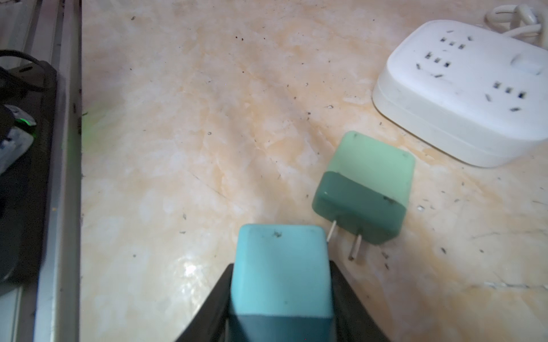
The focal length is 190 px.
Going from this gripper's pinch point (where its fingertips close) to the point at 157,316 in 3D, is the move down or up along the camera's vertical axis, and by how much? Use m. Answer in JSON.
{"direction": "down", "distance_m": 0.019}

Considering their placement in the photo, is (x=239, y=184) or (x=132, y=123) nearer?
(x=239, y=184)

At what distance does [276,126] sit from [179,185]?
7.9 centimetres

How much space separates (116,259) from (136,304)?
28mm

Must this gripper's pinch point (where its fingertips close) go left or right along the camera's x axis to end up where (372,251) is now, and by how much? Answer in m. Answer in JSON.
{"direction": "right", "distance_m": 0.052}

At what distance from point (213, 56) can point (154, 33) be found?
0.091m

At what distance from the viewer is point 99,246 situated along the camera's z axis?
0.111 metres

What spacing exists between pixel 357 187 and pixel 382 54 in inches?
6.19

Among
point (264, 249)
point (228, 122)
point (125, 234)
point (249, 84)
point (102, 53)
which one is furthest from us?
point (102, 53)

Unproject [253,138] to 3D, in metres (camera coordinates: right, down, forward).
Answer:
(-0.018, -0.020, 0.144)

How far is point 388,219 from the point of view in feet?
0.282

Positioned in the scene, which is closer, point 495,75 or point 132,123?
point 495,75

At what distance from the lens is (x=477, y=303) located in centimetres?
9.1

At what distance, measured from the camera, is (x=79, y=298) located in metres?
0.099

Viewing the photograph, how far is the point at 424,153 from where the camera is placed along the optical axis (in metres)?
0.131

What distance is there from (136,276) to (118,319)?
18mm

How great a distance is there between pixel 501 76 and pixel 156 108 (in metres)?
0.248

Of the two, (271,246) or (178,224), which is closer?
(271,246)

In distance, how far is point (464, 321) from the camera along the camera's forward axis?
0.289ft

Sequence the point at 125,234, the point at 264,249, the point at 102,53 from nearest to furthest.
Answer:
the point at 264,249 → the point at 125,234 → the point at 102,53

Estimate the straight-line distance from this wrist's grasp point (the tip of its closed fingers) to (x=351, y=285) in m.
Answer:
0.039

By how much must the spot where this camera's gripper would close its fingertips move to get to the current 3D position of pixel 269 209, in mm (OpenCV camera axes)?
(-4, -26, 23)

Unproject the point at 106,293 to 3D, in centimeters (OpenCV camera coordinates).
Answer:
(-9.0, 6.2, 10.0)

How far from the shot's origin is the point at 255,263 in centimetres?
7.9

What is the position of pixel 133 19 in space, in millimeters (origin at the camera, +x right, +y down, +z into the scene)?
(-180, -172, 238)

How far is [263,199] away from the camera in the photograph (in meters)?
0.121

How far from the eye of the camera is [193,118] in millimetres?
156
